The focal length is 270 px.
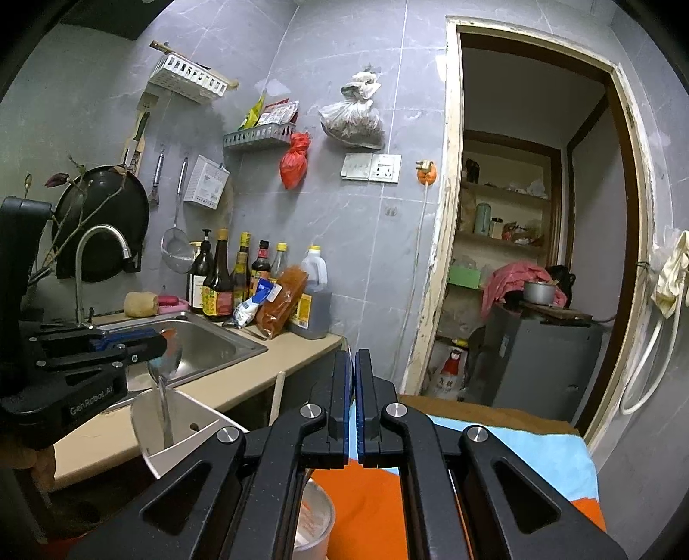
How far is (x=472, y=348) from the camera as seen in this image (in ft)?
5.015

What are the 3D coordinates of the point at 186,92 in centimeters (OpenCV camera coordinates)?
(-49.5, -61.2, 53.0)

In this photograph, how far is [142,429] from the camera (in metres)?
0.143

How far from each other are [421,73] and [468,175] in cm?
131.8

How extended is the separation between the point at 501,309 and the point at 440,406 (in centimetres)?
98.0

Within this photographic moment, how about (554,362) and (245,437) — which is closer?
(245,437)

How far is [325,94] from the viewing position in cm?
73.7

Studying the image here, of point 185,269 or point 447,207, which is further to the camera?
point 185,269

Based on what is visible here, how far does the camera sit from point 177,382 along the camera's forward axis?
1.187ft

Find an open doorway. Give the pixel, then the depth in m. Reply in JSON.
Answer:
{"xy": [538, 216], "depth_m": 1.588}

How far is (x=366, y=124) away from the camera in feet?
2.018

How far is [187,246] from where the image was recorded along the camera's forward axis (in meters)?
0.759

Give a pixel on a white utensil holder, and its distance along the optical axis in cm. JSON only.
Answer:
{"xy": [181, 427], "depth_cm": 17.7}

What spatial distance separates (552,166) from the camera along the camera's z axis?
1.365 metres

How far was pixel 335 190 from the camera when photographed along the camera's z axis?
29.63 inches

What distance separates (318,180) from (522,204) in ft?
5.607

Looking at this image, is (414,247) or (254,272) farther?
(254,272)

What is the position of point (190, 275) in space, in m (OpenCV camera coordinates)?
(-0.503, -0.048, 0.747)

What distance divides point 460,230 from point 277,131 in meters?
1.505
